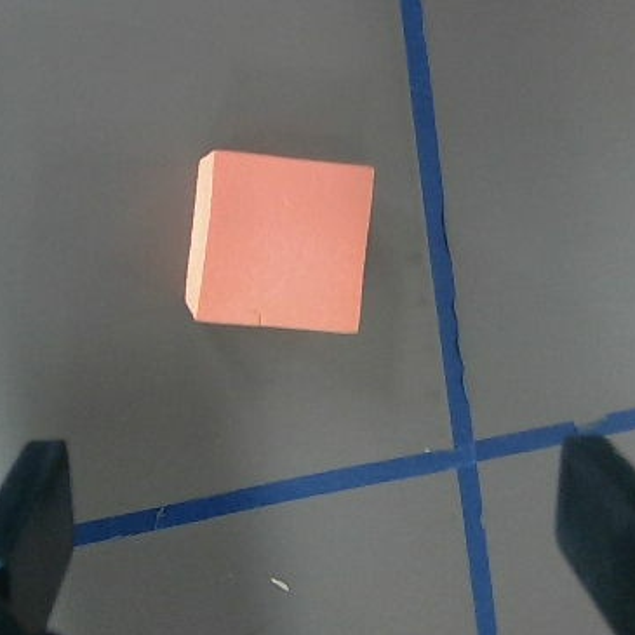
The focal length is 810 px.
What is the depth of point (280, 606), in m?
0.36
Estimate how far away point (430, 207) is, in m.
0.36
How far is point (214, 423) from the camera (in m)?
0.36
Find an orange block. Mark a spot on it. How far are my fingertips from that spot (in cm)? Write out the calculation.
Where the fingertips would meet: at (312, 458), depth ≈ 15.9 cm
Orange block: at (280, 221), depth ≈ 29.1 cm
Forward = object depth − fingertip depth = 29.1 − 15.9 = 13.2 cm
Right of the fingertips ≈ -0.2 cm
Down from the fingertips ≈ -5.3 cm
Total distance = √(forward² + right² + down²) = √(13.2² + (-0.2)² + (-5.3)²) = 14.2 cm
